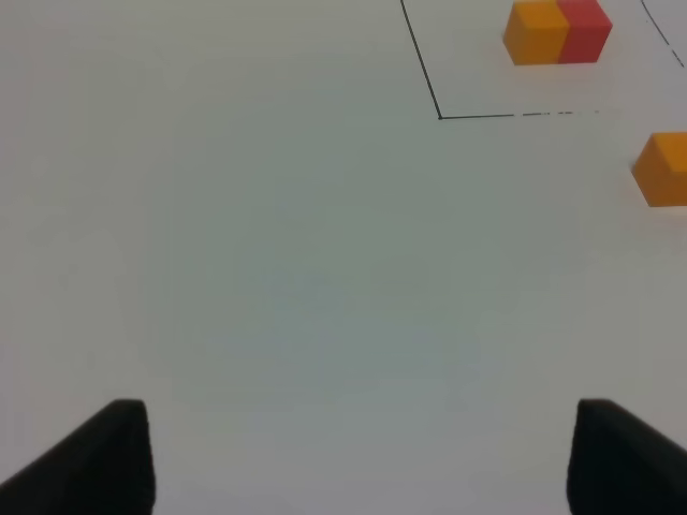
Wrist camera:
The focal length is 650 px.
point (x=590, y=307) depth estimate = 0.408 m
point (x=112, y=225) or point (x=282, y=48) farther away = point (x=282, y=48)
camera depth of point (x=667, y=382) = 0.375 m
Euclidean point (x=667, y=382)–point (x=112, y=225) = 0.350 m
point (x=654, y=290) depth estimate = 0.421 m
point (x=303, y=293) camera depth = 0.398 m
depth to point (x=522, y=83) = 0.559 m
